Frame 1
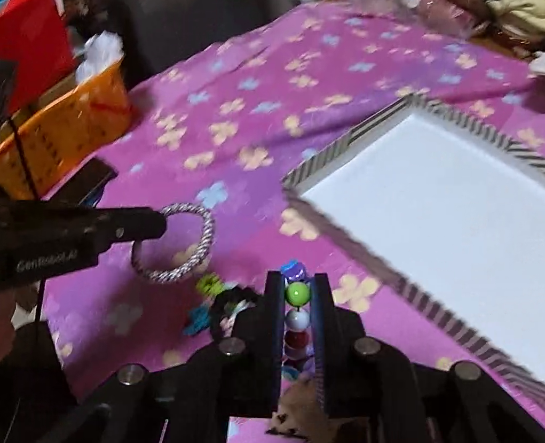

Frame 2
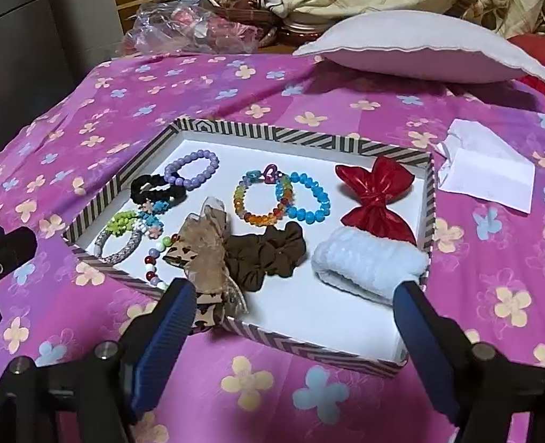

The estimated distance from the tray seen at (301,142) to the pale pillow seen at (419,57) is 24.0cm.
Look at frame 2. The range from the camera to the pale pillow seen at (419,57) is 40.4cm.
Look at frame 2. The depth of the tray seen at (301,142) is 36.6cm.
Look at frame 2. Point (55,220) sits 35.7cm from the camera.
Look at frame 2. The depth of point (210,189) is 36.0cm.
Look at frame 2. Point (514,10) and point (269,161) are 87.4cm apart.
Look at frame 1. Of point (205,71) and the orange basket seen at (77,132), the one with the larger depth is point (205,71).
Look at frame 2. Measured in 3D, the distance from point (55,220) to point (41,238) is 3.1cm.
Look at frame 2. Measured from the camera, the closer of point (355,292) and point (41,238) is point (355,292).
